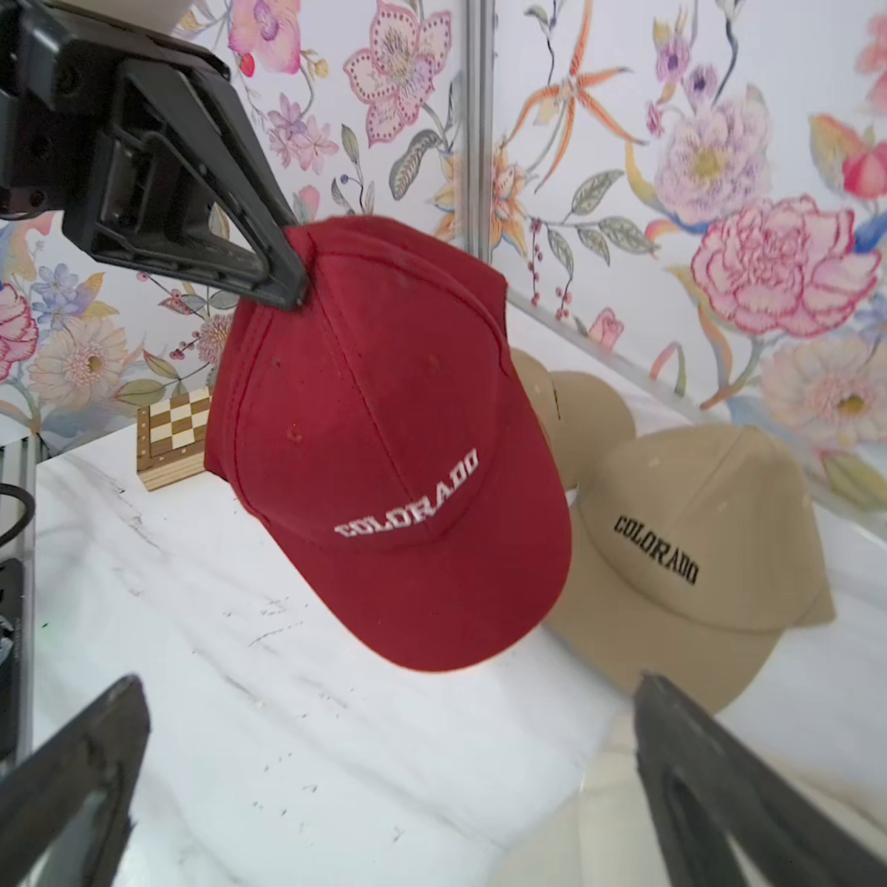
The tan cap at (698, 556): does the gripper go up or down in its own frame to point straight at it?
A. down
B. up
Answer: A.
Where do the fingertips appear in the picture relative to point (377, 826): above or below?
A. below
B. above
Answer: B.
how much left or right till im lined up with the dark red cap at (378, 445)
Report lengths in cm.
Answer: 0.6 centimetres left.
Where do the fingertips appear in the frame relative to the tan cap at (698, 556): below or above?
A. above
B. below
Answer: B.
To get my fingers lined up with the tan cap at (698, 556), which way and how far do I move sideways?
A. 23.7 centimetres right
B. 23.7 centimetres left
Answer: A.
